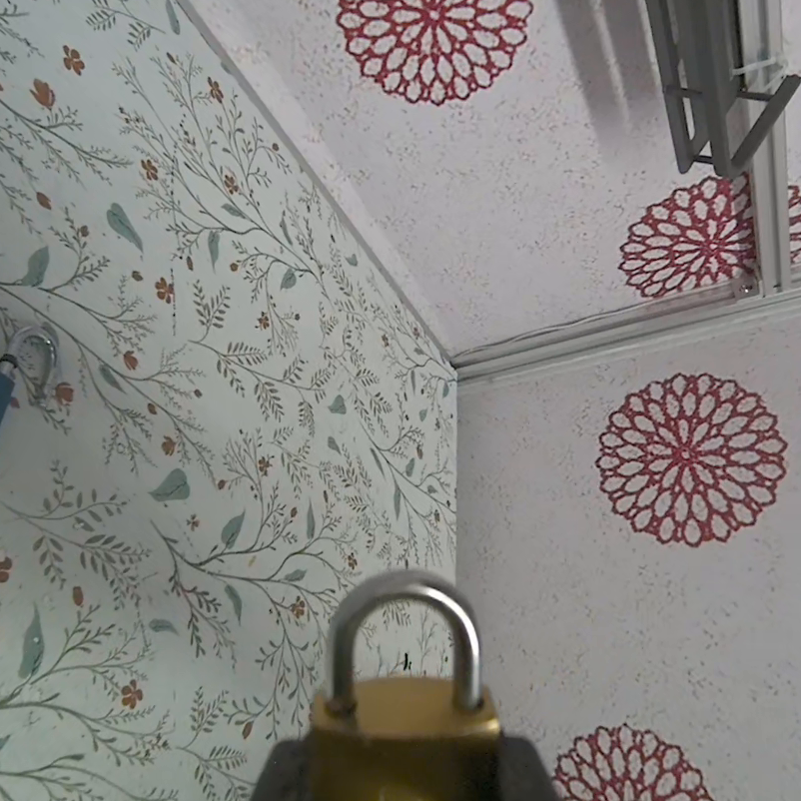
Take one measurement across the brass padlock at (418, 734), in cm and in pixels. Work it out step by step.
Actual size ≈ 2.4 cm
Edge pixels: (313, 724), (499, 742)
Size in the image = √((499 − 313)² + (742 − 724)²) = 187 px
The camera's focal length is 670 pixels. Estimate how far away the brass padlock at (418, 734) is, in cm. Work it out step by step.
Distance = focal length × actual size / size in the image = 670 × 2.4 / 187 = 8.6 cm
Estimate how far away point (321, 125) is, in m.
0.691
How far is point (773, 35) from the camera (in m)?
0.544
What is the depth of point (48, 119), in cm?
39.9
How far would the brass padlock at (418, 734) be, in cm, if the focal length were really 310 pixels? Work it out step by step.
Distance = focal length × actual size / size in the image = 310 × 2.4 / 187 = 4.0 cm
